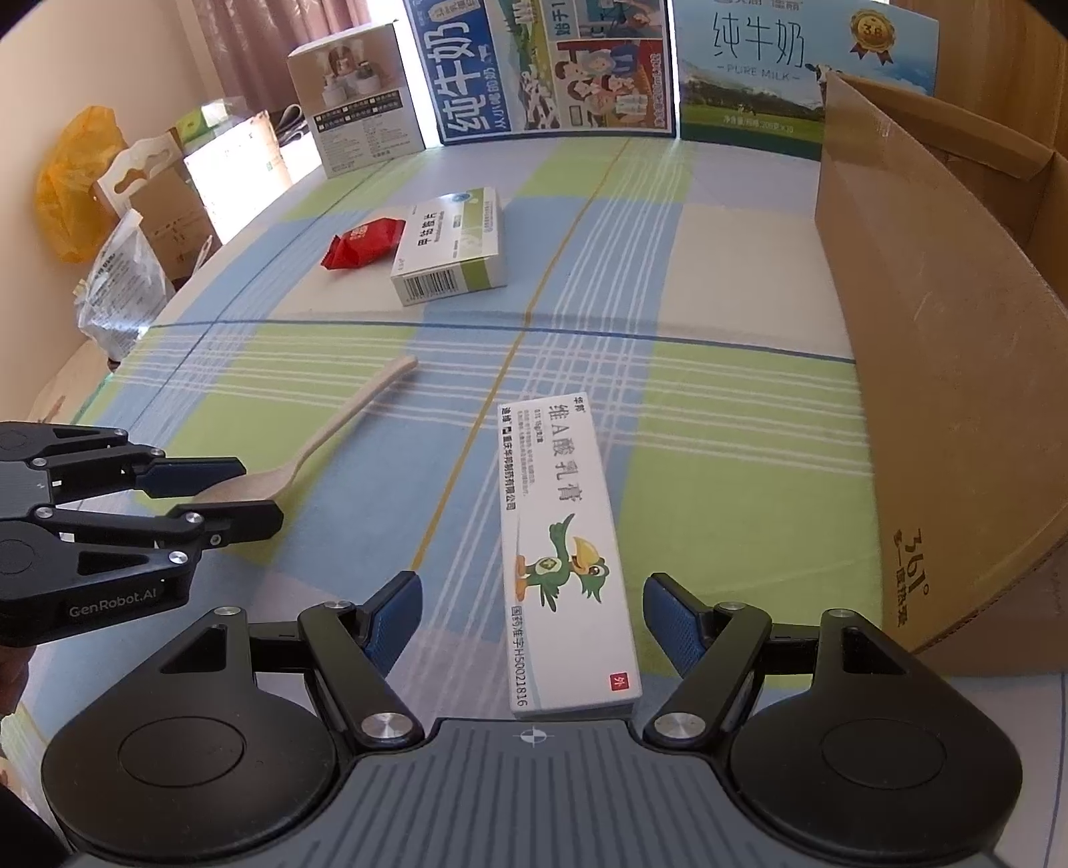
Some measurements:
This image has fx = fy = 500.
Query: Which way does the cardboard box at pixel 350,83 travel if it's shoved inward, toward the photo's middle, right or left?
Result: right
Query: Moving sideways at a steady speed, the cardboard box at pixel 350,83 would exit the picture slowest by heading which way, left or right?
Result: right
